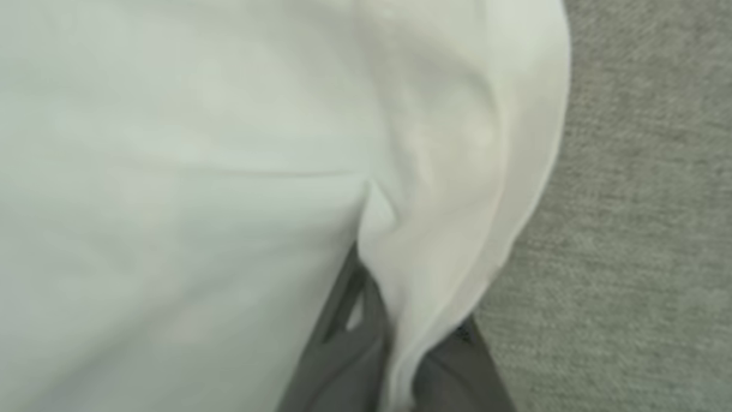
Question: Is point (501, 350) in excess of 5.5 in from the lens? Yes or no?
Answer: no

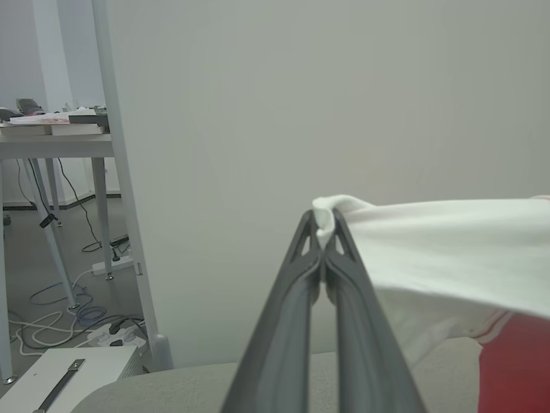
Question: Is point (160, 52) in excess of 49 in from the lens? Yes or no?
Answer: no

